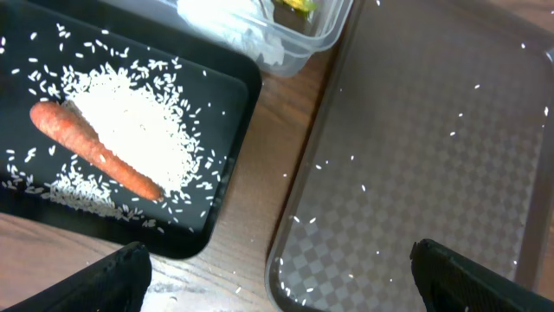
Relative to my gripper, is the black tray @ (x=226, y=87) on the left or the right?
I'd say left.
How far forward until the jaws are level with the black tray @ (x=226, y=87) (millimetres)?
Around 217 millimetres to go.
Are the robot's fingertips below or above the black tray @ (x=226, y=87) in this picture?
The robot's fingertips appear below the black tray @ (x=226, y=87) in the picture.
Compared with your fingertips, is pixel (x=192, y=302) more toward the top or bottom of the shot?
Pixel (x=192, y=302) is closer to the bottom edge than the fingertips.
